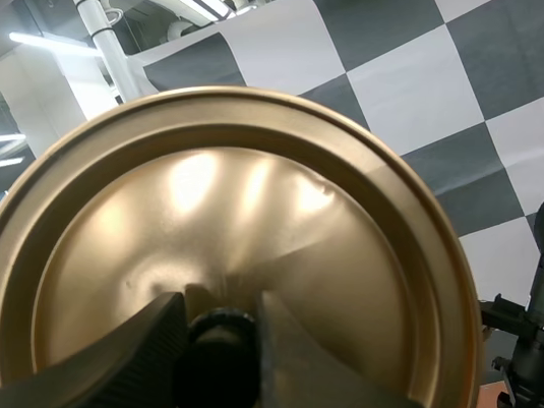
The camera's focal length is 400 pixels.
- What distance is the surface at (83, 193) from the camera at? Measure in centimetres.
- Close to 14.9 cm.
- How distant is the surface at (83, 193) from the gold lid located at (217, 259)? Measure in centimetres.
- It comes to 5.7 cm.
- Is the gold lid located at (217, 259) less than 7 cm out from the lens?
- no
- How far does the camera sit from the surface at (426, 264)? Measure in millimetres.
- Estimated at 142 mm.
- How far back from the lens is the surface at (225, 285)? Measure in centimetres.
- Maybe 14.3 cm.
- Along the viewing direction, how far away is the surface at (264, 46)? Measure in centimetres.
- 66.8 cm.
